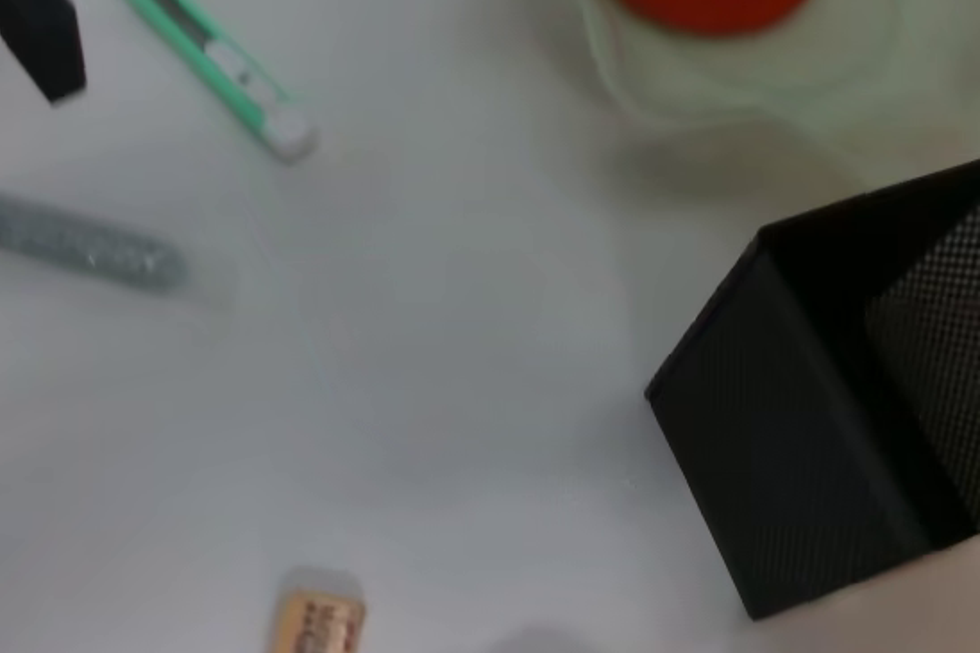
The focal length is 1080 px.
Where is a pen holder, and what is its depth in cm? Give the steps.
Location: (855, 428)
Endpoints: (789, 219), (918, 557)
Apparent size = sqrt((918 - 789)^2 + (557 - 219)^2) = 362 px
Actual size ≈ 7.1 cm
Depth = focal length * actual size / apparent size = 1080 * 7.1 / 362 = 21.2 cm
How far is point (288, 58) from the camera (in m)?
0.370
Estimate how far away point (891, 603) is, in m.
0.301
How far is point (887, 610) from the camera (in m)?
0.300
